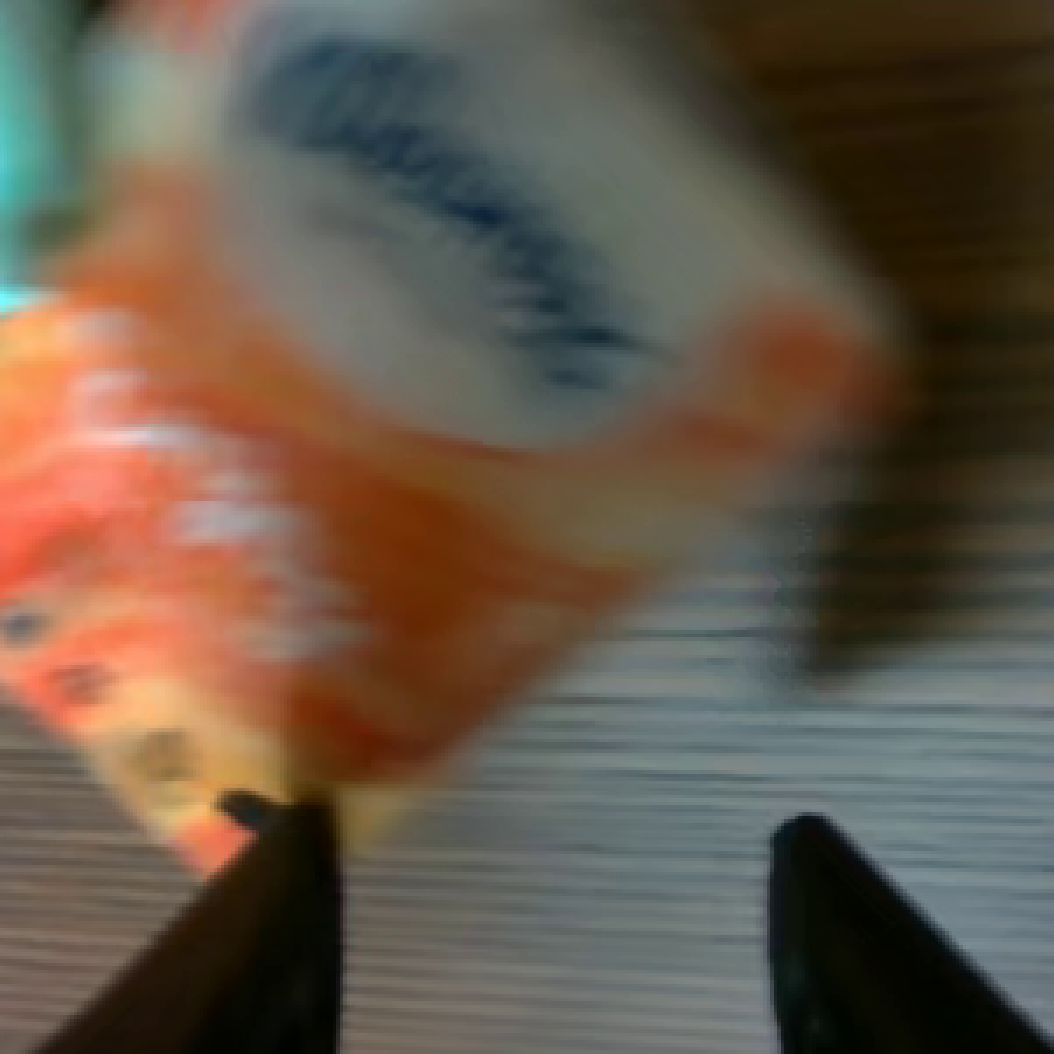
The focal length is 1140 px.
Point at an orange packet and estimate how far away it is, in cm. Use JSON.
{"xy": [449, 334], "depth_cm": 7.3}
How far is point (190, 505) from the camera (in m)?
0.08
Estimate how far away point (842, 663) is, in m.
0.11
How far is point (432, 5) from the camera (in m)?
0.07
